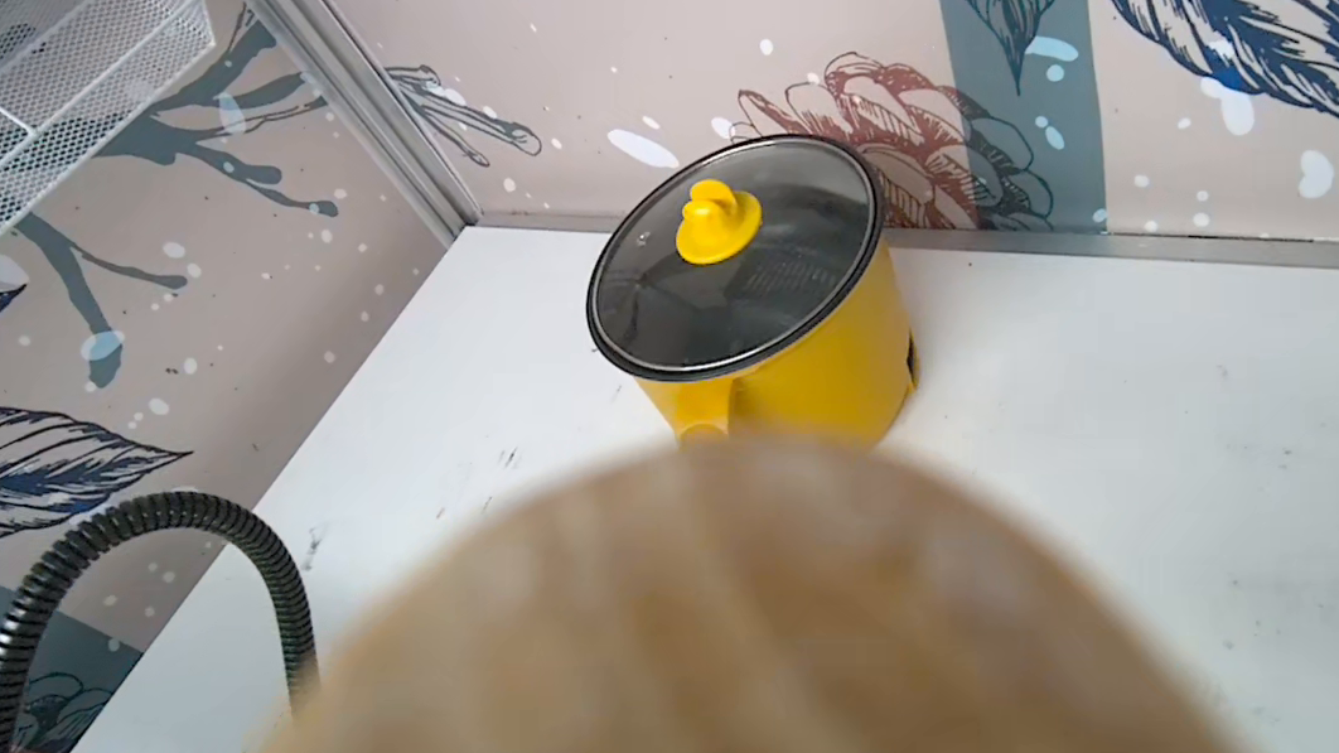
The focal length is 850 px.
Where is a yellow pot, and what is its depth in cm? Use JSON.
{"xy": [745, 294], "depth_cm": 43.1}
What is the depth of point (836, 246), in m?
0.432
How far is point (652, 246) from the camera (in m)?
0.488
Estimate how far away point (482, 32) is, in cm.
68.6
